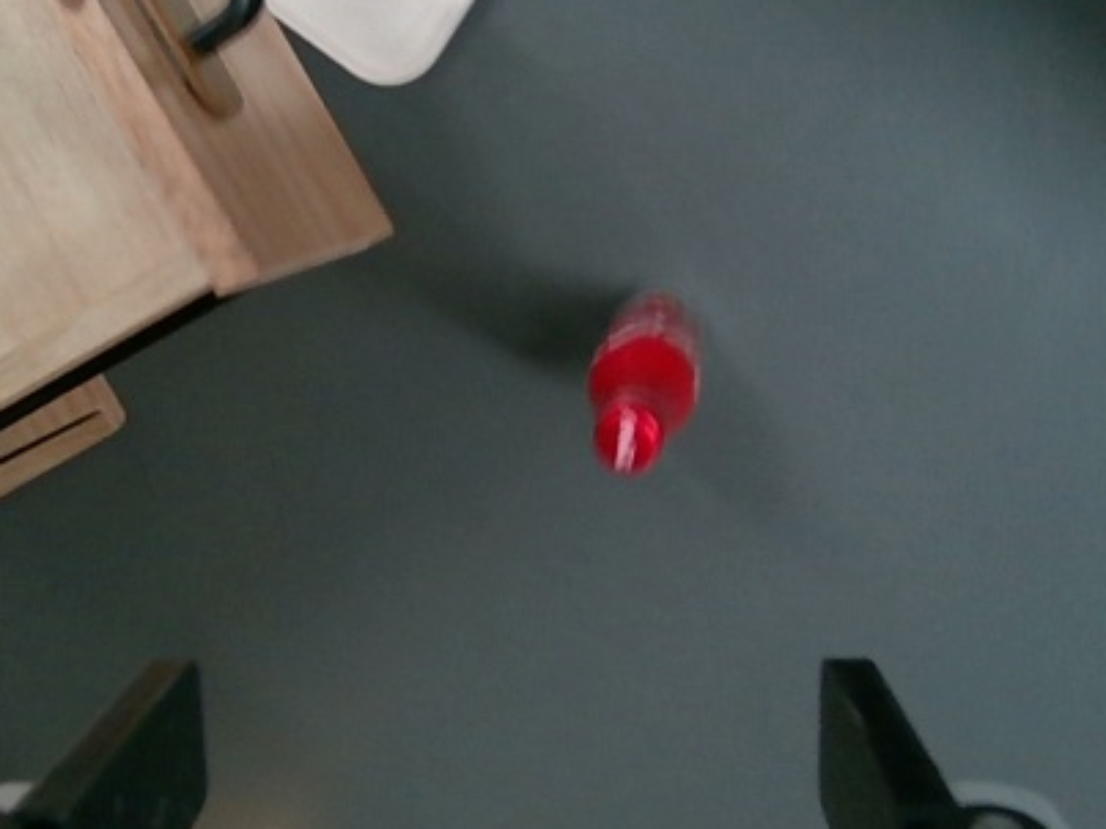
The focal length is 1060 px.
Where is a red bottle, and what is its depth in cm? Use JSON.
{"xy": [638, 382], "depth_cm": 46.6}
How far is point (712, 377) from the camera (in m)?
0.609
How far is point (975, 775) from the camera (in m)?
0.641
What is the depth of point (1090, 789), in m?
0.632
